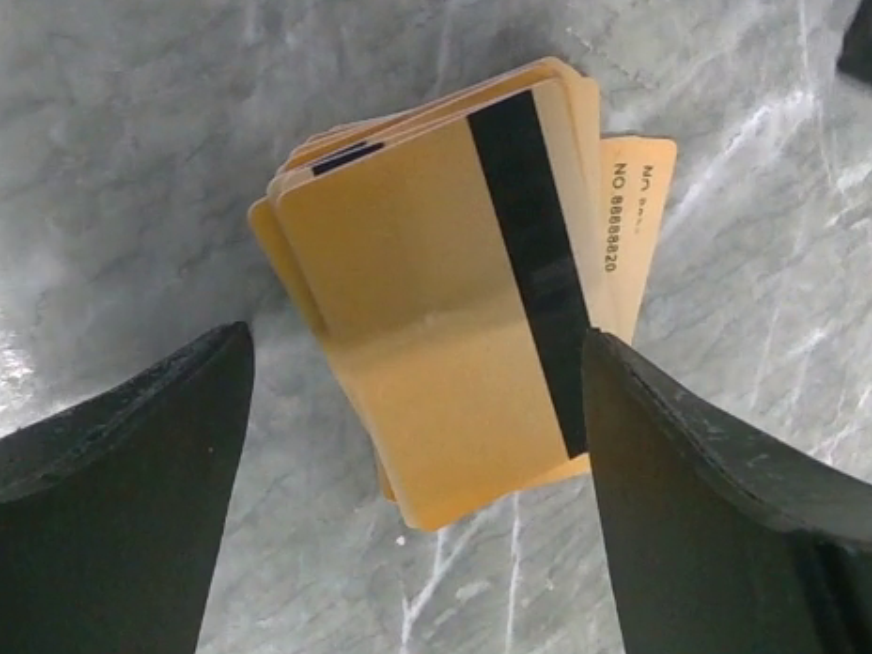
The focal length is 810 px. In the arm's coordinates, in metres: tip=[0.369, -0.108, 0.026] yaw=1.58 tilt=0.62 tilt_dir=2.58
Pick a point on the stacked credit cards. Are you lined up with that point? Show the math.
Stacked credit cards: at (416, 267)
Where the gripper would land if it went straight down: (408, 335)
Offset right in the picture ≈ 0.002 m
Offset up in the picture ≈ 0.014 m
Picture right, in the arm's axes = (cos(yaw), sin(yaw)) = (cos(1.58), sin(1.58)) = (-0.009, 1.000)
Picture up, in the arm's axes = (-sin(yaw), cos(yaw)) = (-1.000, -0.009)
Move = offset right × picture right + offset up × picture up = 0.002 × (-0.009, 1.000) + 0.014 × (-1.000, -0.009) = (-0.014, 0.002) m
Target = tip + move = (0.369, -0.108) + (-0.014, 0.002) = (0.355, -0.106) m
Length of the move = √((-0.014)² + 0.002²) = 0.014 m
Lined up (within 0.02 m)? 0.014 < 0.02, so yes
